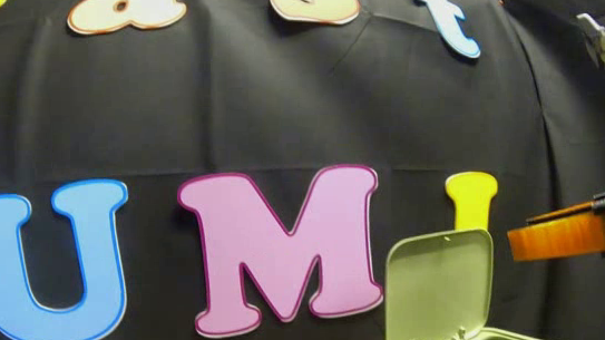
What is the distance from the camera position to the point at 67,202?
0.479m

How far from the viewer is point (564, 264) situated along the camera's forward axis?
29.51 inches

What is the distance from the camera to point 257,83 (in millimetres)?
612

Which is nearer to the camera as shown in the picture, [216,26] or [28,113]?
[28,113]

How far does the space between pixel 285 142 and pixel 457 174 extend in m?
0.375

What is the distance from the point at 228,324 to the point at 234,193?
25.0 cm

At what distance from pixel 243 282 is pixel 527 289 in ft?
2.397

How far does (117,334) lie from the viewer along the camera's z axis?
47.5 centimetres

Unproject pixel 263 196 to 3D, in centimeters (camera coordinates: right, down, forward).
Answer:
(-6.3, 4.9, 57.8)

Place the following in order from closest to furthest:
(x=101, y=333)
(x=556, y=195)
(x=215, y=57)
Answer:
(x=101, y=333) → (x=215, y=57) → (x=556, y=195)

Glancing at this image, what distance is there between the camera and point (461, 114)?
0.751m

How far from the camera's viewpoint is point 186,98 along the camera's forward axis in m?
0.567

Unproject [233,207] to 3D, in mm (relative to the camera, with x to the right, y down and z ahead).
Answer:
(-110, 67, 560)

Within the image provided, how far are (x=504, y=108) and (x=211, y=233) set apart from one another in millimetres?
773

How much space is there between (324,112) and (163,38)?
0.331 m

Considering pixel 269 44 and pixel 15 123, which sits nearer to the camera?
pixel 15 123

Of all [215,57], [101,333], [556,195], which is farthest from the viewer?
[556,195]

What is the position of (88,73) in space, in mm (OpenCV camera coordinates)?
(-361, -215, 529)

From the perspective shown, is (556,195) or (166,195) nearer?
(166,195)

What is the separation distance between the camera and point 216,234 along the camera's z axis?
21.52 inches

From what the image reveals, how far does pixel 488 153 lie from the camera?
75.5 centimetres

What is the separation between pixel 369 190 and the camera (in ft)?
2.075

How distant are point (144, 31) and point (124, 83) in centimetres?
12.6
